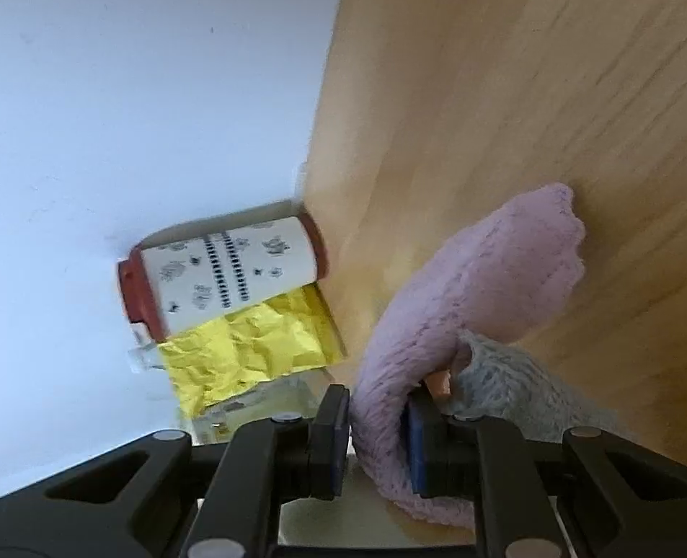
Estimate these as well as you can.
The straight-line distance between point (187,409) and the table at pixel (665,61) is 51.2 cm.
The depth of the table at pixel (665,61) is 12.3 cm.
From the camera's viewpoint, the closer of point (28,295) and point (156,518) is point (156,518).
